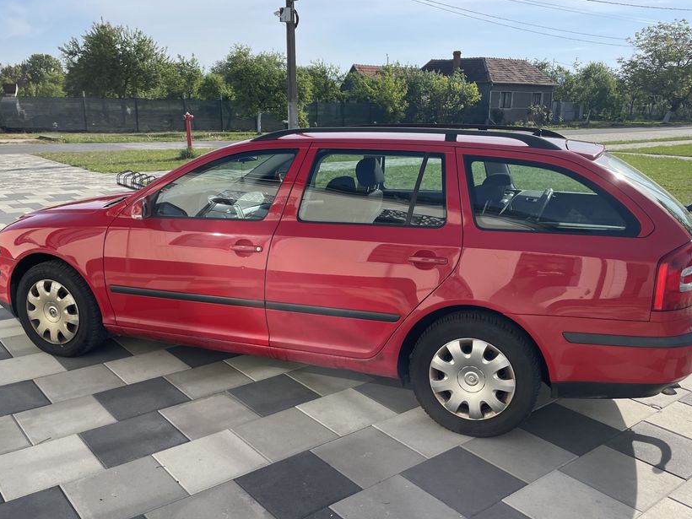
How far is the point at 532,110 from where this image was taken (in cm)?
5419

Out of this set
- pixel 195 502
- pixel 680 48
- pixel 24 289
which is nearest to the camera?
pixel 195 502

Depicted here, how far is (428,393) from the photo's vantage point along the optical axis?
367 centimetres

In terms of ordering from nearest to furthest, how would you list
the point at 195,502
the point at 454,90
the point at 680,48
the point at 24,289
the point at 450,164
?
1. the point at 195,502
2. the point at 450,164
3. the point at 24,289
4. the point at 454,90
5. the point at 680,48

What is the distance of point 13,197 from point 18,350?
8.45 meters

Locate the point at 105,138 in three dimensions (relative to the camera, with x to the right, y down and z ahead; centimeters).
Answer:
(-1076, -540, 2864)

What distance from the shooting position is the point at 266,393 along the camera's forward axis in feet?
13.5

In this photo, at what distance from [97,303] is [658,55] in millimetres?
74582

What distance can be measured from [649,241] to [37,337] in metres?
4.06

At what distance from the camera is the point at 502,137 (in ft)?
12.8

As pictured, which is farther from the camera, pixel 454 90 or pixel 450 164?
pixel 454 90

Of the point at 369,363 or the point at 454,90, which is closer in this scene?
the point at 369,363

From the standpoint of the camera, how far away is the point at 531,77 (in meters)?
55.5

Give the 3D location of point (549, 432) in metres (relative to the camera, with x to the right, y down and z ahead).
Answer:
(1.19, 1.01, 3.73)

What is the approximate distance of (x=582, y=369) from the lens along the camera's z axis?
3.37m

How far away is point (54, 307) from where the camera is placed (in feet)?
14.8

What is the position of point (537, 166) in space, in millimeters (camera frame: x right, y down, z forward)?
(1054, -512, 3550)

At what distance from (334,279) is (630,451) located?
190cm

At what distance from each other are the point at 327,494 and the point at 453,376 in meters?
0.98

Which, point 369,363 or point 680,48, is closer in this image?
point 369,363

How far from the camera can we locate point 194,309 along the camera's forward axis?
13.7ft

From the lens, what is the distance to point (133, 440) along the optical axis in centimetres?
351

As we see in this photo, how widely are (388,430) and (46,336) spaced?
8.47 ft
